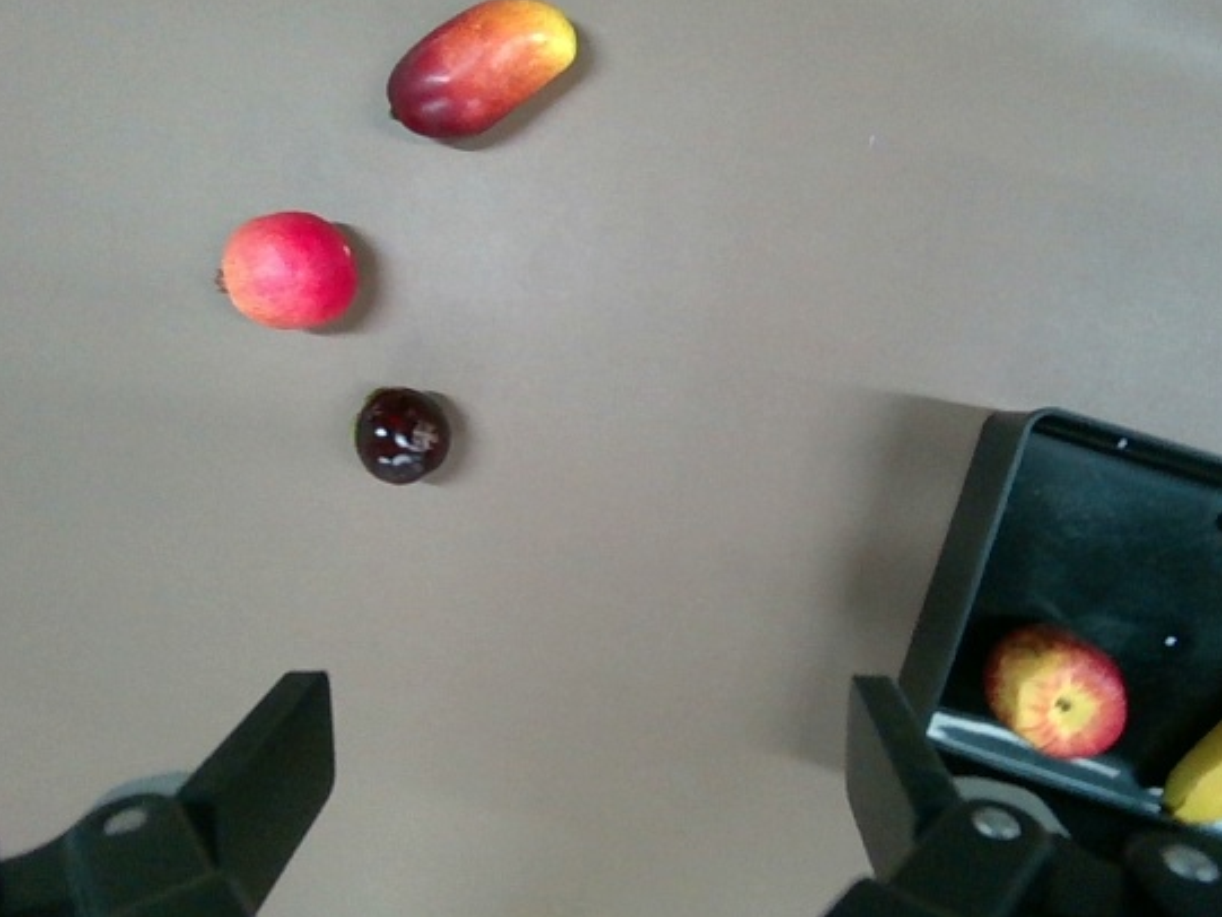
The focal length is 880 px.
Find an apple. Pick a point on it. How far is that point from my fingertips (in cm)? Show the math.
Where the fingertips would meet: pixel (589, 720), depth ~ 16.4 cm
Apple: pixel (1051, 685), depth ~ 49.3 cm
Forward = object depth - fingertip depth = 49.3 - 16.4 = 32.9 cm
Right of the fingertips ~ 24.1 cm
Down from the fingertips ~ 10.6 cm
Total distance = sqrt(forward**2 + right**2 + down**2) = sqrt(32.9**2 + 24.1**2 + 10.6**2) = 42.1 cm
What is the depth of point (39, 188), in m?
0.61
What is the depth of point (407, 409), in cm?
54.6
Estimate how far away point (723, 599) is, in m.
0.58
